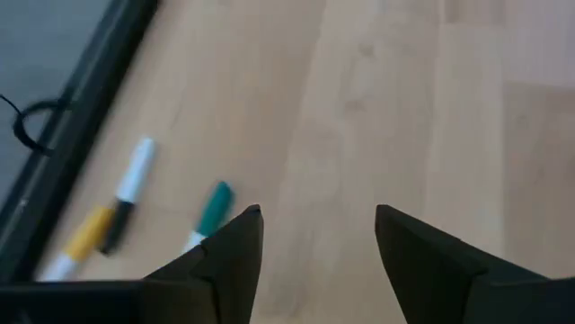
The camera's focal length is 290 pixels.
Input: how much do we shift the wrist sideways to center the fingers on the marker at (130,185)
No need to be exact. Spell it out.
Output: left: thirteen centimetres
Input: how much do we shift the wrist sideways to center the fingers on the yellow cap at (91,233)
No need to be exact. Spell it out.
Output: left: fifteen centimetres
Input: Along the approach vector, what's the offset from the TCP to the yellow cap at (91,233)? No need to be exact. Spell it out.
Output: eight centimetres
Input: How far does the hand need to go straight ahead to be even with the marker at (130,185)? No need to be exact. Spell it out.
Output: ten centimetres
